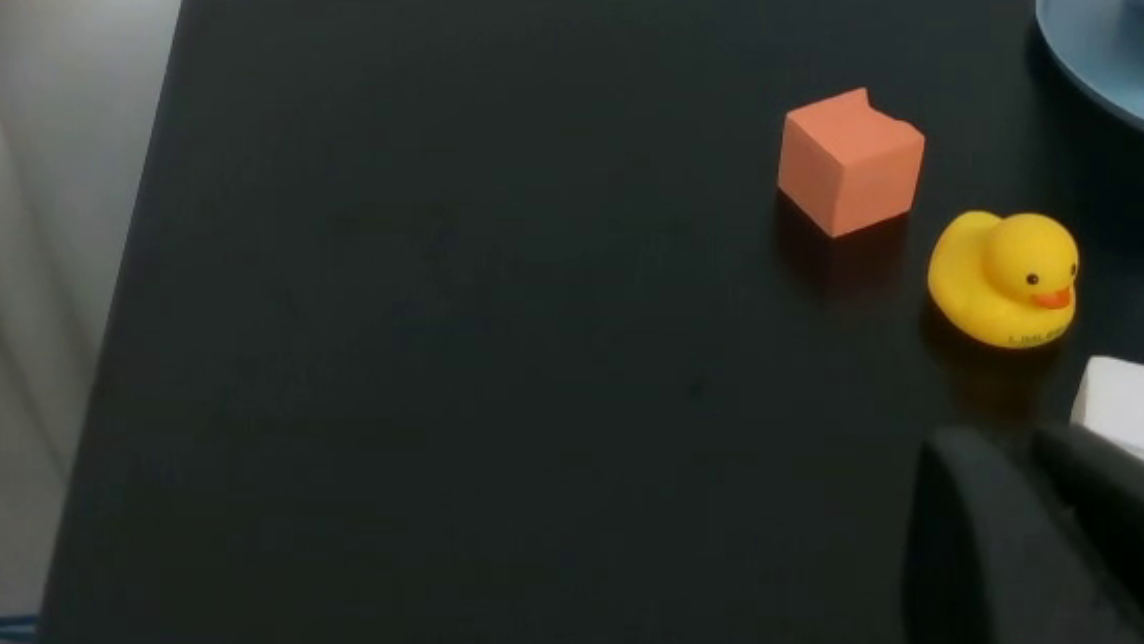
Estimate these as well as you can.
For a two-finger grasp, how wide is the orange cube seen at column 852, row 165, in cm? 5.8 cm
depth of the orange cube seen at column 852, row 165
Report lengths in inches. 19.1 in
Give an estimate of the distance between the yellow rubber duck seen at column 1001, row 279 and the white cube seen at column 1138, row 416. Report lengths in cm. 6.5 cm
